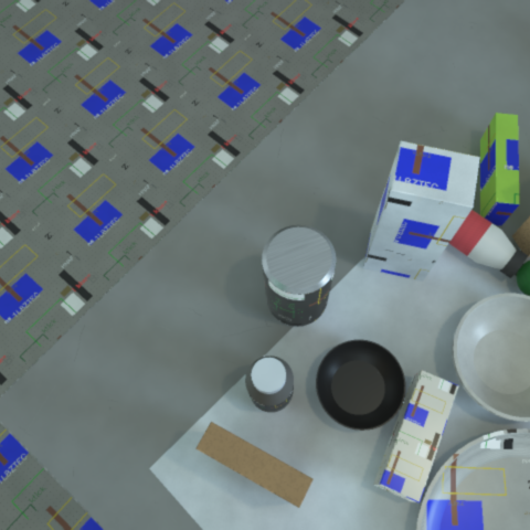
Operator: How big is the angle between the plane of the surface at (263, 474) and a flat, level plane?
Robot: 0°
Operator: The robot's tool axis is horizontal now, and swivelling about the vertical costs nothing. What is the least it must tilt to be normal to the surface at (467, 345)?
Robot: 55°
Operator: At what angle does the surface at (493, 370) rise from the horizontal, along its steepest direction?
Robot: 0°
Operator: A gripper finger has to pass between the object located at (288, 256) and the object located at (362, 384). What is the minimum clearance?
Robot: 4 centimetres
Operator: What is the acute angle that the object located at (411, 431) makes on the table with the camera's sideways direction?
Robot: 65°
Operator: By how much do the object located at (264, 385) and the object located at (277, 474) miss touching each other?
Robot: 4 centimetres
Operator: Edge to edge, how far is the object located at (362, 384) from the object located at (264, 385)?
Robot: 2 centimetres
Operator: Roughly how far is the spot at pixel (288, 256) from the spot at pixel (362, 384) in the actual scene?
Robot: 17 centimetres
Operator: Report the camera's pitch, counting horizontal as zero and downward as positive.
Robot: 70°
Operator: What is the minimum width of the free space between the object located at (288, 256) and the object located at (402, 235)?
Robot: 5 centimetres
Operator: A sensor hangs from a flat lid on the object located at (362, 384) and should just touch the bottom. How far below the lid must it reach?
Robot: 2 centimetres
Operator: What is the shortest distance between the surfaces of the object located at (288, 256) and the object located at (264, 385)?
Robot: 5 centimetres
